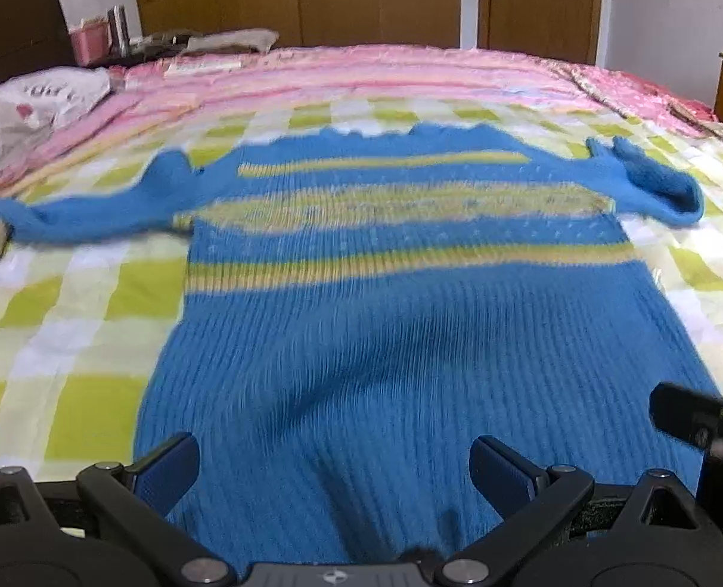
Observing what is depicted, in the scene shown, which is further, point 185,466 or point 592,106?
point 592,106

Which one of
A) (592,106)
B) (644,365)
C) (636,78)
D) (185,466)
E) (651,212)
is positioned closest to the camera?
(185,466)

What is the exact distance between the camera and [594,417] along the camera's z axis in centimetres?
19.3

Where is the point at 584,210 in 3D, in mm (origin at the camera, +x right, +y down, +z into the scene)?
(192, -74, 345)

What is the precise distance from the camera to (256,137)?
1.656 ft

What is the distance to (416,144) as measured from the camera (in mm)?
444

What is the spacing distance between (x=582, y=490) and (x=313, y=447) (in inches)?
4.97

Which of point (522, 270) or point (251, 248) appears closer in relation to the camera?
point (522, 270)

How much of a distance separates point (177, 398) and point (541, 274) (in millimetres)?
224

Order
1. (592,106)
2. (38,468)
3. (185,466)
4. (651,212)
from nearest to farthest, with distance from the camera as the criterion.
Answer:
(185,466) < (38,468) < (651,212) < (592,106)

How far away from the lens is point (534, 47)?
2543 mm

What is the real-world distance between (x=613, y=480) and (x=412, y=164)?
0.32 m

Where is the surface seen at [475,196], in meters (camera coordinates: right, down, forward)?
(0.096, -0.082, 0.360)

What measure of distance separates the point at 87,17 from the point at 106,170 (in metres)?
1.61

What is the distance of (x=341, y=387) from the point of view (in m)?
0.21

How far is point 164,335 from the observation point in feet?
0.82

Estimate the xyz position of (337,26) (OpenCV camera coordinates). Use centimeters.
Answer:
(-10.1, -138.7, 200.2)

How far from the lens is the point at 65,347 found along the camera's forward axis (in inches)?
9.40

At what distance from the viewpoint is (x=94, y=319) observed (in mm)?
262

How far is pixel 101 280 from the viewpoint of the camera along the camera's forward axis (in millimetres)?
291

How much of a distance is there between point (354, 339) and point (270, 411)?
5.3cm

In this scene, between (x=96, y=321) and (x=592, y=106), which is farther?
(x=592, y=106)

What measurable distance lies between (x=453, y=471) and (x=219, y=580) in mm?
139
